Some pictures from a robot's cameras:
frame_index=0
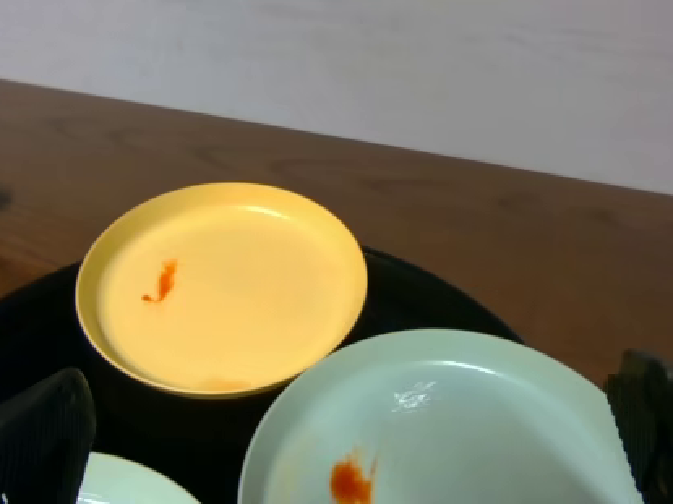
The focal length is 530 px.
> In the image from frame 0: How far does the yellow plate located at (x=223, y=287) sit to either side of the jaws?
78 mm to the left.
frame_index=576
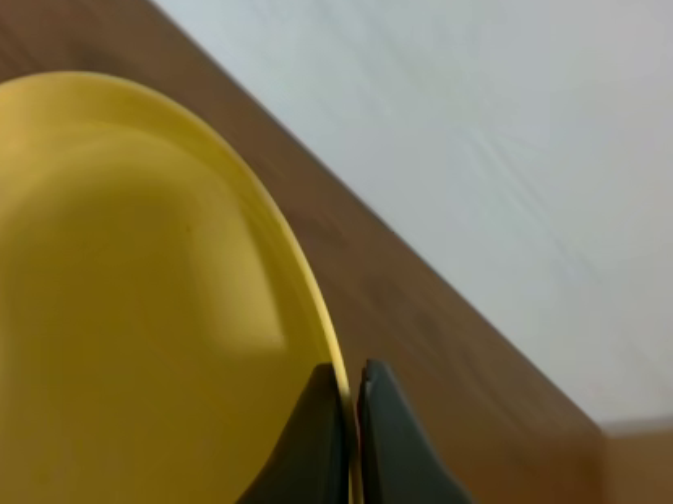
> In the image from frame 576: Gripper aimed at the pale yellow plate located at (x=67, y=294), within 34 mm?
No.
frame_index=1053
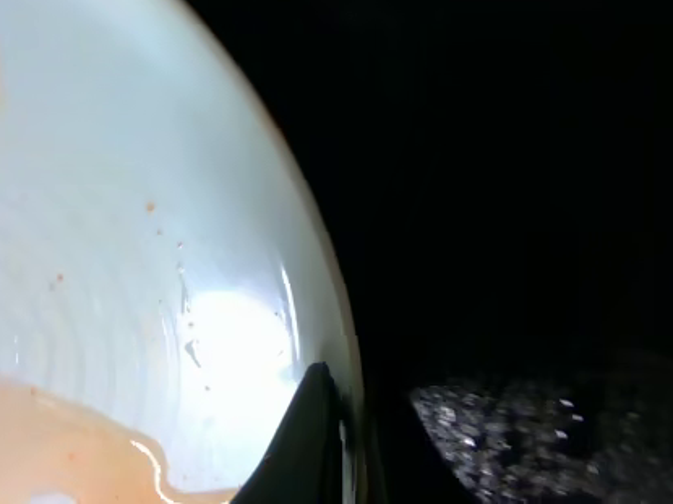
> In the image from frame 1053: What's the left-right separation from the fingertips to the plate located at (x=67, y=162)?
51 mm to the left.
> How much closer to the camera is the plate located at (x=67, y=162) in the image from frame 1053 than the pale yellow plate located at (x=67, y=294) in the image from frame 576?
37 mm.
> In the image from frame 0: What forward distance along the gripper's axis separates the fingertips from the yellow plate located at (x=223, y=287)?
Roughly 226 mm.
